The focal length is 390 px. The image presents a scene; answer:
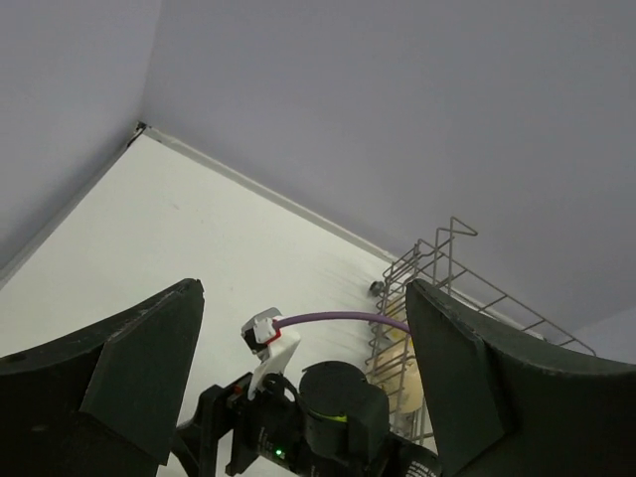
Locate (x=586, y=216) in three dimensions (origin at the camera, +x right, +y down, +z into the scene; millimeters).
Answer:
(525, -55, 760)

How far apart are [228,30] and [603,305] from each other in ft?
3.33

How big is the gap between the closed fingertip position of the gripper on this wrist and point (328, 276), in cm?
64.2

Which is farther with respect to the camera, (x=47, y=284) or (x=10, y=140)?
(x=47, y=284)

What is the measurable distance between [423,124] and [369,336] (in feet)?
1.33

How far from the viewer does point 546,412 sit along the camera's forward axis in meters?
0.06

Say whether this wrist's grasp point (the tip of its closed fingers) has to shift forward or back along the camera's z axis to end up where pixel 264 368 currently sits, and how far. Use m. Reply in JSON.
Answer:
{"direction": "forward", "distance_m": 0.205}

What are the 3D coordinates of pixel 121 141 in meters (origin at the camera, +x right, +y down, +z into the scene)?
(-0.393, -0.202, 0.760)

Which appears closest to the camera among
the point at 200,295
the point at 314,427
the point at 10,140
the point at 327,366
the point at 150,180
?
the point at 200,295

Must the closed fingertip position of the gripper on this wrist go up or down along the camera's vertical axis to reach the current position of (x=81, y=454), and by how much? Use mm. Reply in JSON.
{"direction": "down", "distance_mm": 26}

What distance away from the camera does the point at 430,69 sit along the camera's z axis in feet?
2.04

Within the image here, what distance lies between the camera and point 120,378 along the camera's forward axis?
0.296 ft

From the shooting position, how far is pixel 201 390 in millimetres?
552

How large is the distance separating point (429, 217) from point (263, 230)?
35.3 centimetres

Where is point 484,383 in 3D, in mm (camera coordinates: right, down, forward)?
(34, 29, 81)

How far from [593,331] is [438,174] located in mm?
630

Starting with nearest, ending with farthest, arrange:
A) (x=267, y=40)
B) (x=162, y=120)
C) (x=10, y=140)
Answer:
(x=10, y=140) → (x=267, y=40) → (x=162, y=120)

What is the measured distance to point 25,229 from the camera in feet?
1.84

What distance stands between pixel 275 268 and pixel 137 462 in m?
0.64

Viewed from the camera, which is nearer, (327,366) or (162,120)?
(327,366)

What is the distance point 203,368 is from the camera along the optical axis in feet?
1.87

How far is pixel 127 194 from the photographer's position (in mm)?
675

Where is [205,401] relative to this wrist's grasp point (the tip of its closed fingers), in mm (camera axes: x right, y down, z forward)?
(-96, 123, 191)

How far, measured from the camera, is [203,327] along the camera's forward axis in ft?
1.99

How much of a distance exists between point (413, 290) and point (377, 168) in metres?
0.66

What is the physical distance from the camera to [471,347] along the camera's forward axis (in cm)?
8.7

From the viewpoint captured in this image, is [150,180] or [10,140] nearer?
[10,140]
